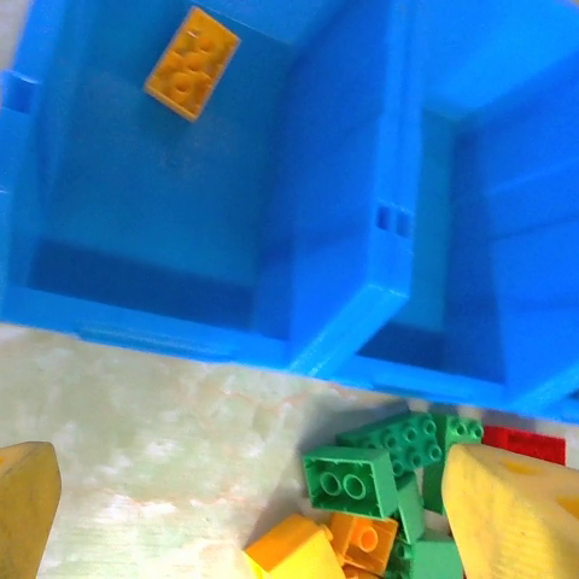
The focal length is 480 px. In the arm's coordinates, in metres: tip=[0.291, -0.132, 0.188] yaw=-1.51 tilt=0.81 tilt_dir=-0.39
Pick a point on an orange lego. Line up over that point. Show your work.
Orange lego: at (191, 46)
Spot straight below the gripper: (115, 402)
Error right in the picture: about 0.024 m
Error up in the picture: about 0.205 m
Picture right, in the arm's axes = (cos(yaw), sin(yaw)) = (cos(-1.51), sin(-1.51)) = (0.061, -0.998)
Picture up, in the arm's axes = (-sin(yaw), cos(yaw)) = (0.998, 0.061)
Move = error right * picture right + error up * picture up = 0.024 * (0.061, -0.998) + 0.205 * (0.998, 0.061) = (0.206, -0.011) m
Target = tip + move = (0.291, -0.132) + (0.206, -0.011) = (0.497, -0.143) m
Distance to move = sqrt(0.206^2 + (-0.011)^2) = 0.206 m
Lined up before moving (within 0.02 m)? 0.206 >= 0.02, so no
